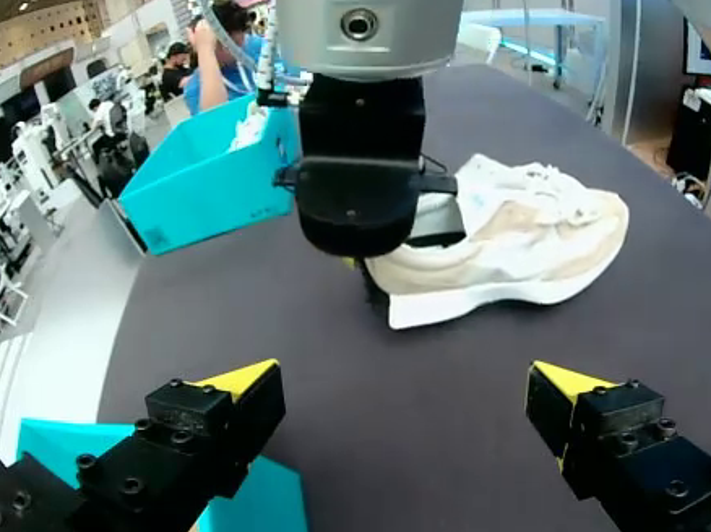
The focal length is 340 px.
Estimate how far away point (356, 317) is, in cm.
38.2
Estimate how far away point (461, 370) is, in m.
0.32
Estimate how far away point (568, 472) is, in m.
0.07
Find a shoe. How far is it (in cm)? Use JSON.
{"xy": [542, 232], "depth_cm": 28.4}
